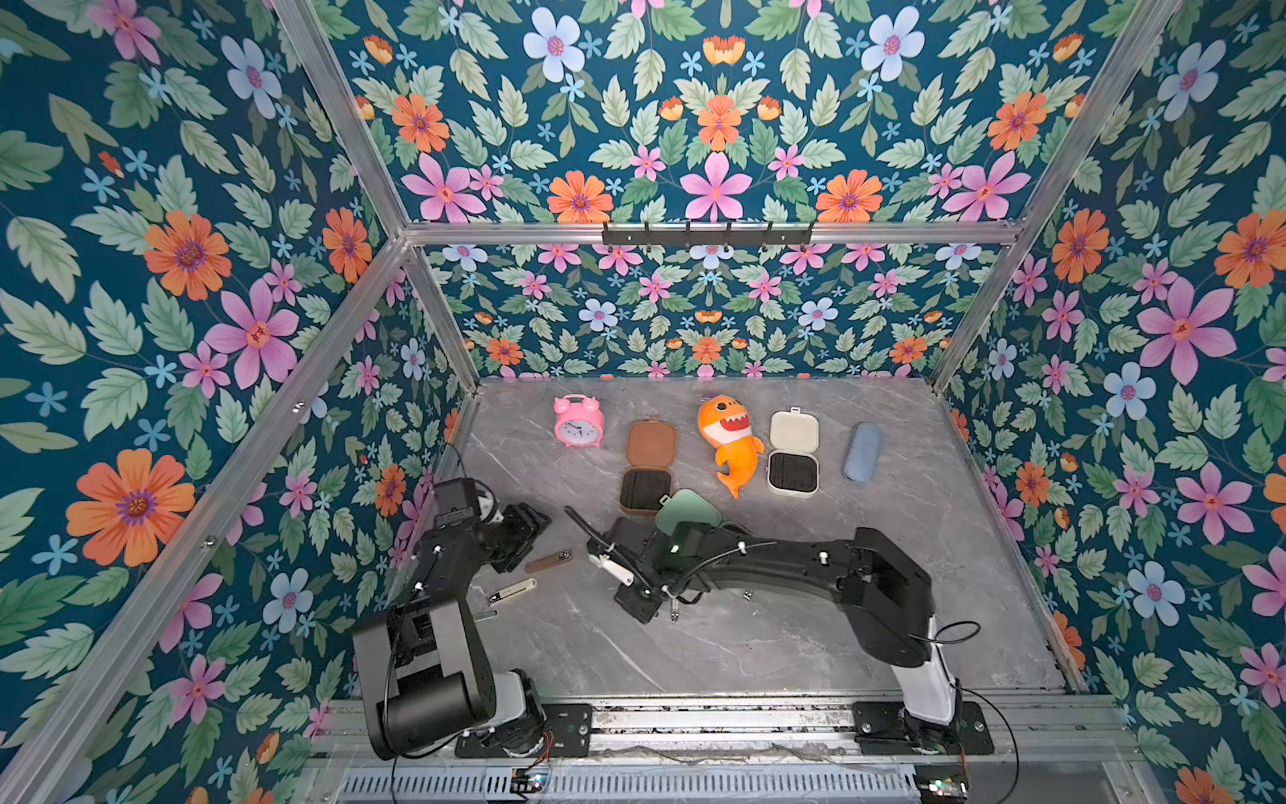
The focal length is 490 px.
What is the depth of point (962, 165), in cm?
86.5
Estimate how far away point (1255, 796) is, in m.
0.59
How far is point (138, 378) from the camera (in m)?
0.52
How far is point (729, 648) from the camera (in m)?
0.84
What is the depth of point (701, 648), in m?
0.84
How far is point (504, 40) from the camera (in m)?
0.72
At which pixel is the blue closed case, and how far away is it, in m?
(865, 441), 1.088 m
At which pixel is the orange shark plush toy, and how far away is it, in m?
(725, 423), 1.031 m
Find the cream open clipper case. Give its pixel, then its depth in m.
(794, 457), 1.063 m
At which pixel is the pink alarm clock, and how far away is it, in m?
(579, 420), 1.042 m
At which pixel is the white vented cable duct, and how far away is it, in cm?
(356, 785), 71.4 cm
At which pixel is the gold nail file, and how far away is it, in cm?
(501, 596), 87.8 cm
